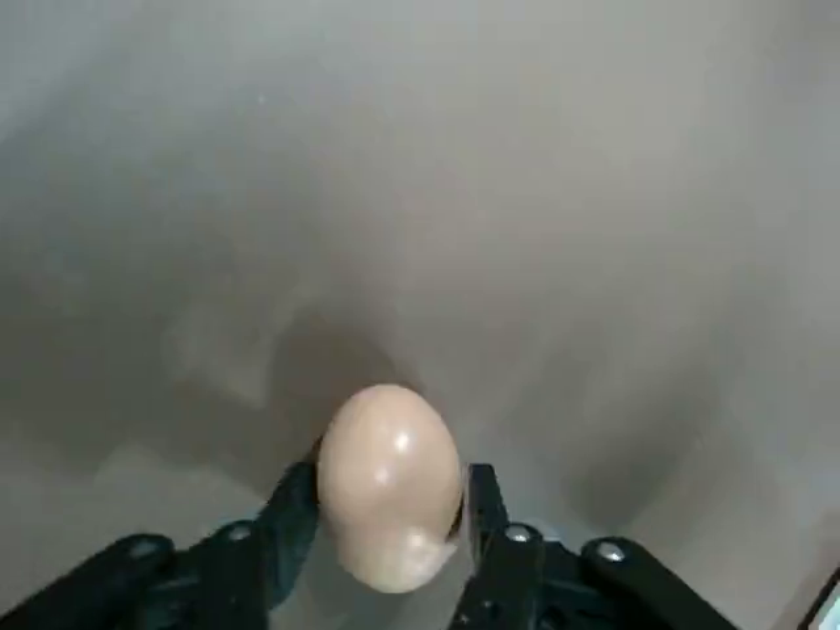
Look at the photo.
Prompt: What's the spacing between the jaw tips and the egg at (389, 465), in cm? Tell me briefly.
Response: The distance from the fingertips to the egg at (389, 465) is 2.5 cm.

